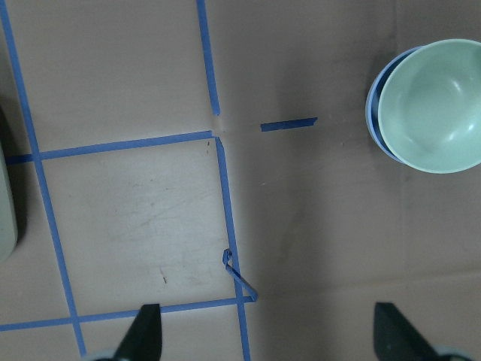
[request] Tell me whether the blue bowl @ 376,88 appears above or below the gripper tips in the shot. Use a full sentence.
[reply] The blue bowl @ 376,88 appears above the gripper tips in the shot.
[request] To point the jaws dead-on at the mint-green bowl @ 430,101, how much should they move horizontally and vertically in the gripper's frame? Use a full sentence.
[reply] Aligning the claw with the mint-green bowl @ 430,101 in the gripper frame takes 22.2 cm to the right and 12.9 cm up.
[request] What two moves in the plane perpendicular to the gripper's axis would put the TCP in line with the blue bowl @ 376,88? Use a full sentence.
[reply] The sideways and vertical offset from the gripper's axis to the blue bowl @ 376,88 is 14.1 cm to the right and 13.8 cm up.
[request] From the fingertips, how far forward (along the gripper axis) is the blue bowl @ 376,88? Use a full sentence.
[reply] Along where the gripper points, the separation between its tips and the blue bowl @ 376,88 is 25.1 cm.
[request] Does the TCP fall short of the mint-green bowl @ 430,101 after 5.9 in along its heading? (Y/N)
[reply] Y
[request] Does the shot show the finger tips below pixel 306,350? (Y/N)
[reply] N.
